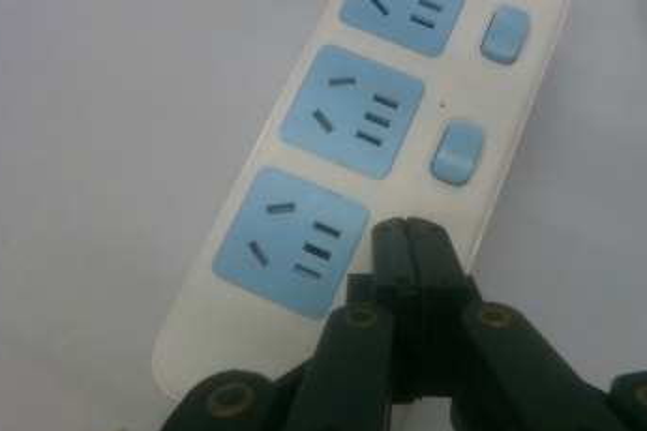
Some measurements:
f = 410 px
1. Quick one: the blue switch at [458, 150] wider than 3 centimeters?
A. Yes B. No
B.
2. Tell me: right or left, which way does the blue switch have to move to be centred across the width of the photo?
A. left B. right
A.
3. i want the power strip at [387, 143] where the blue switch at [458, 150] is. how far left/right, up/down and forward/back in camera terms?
Right by 1.9 centimeters / down by 0.3 centimeters / back by 0.4 centimeters.
